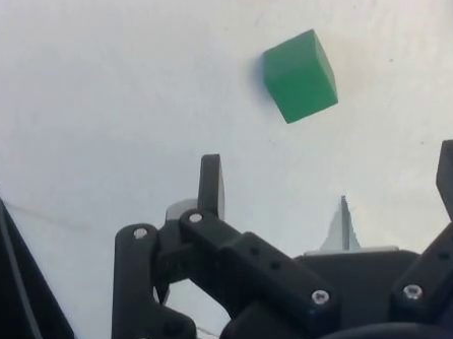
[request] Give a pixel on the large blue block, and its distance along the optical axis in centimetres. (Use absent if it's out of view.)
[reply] absent
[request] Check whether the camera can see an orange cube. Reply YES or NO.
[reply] NO
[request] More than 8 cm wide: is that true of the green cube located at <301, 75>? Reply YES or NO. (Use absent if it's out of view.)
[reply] NO
